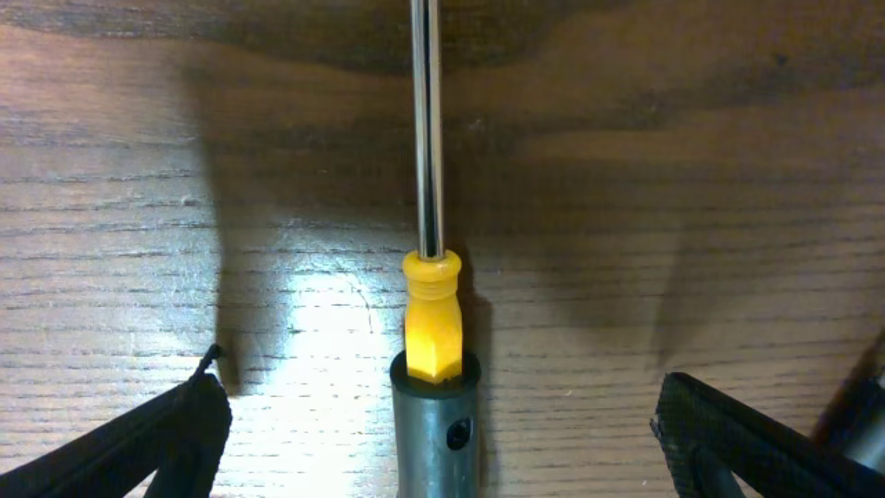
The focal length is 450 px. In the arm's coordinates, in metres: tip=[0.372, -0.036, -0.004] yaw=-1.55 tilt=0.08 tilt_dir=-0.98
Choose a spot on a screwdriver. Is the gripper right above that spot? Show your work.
Screwdriver: pixel (434, 368)
Where the gripper would land: (437, 411)
Offset right in the image ~ -0.001 m
Offset up in the image ~ 0.015 m
Image right, in the arm's axes = (cos(yaw), sin(yaw)) = (cos(-1.55), sin(-1.55)) = (0.021, -1.000)
Image up, in the arm's axes = (-sin(yaw), cos(yaw)) = (1.000, 0.021)
Move = offset right * image right + offset up * image up = -0.001 * (0.021, -1.000) + 0.015 * (1.000, 0.021) = (0.015, 0.001) m
Target = tip + move = (0.372, -0.036) + (0.015, 0.001) = (0.387, -0.035) m
Distance to move = sqrt(0.015**2 + 0.001**2) = 0.015 m
Lined up (within 0.02 m)? 0.015 < 0.02, so yes
